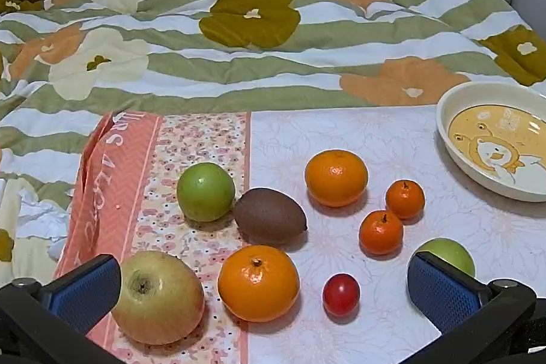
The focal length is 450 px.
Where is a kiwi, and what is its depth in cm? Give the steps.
Location: (269, 214)
Edge pixels: (233, 213), (306, 220)
Size in the image = √((306 - 233)² + (220 - 213)²) = 73 px
Actual size ≈ 6.4 cm
Depth = focal length × actual size / size in the image = 450 × 6.4 / 73 = 39.5 cm
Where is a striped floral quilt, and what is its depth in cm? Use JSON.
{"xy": [211, 40], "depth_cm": 107.3}
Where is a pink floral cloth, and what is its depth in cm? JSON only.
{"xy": [451, 219], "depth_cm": 39.9}
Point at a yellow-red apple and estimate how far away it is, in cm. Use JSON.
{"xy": [157, 298], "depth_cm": 29.8}
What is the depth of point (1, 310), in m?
0.082
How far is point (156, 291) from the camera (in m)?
0.300
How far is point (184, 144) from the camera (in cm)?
50.5
